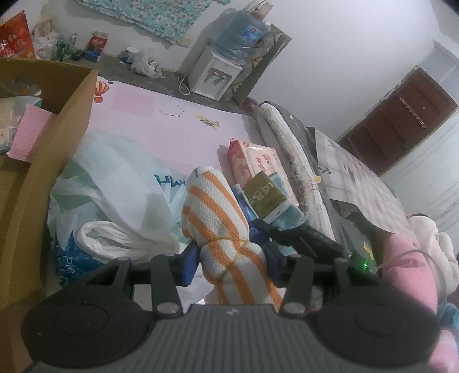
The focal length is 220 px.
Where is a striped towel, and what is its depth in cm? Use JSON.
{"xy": [233, 263], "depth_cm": 12.1}
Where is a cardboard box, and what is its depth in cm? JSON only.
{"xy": [67, 86], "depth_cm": 22.6}
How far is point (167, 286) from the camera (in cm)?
7.4
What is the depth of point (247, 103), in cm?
180.9
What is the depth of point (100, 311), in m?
0.051
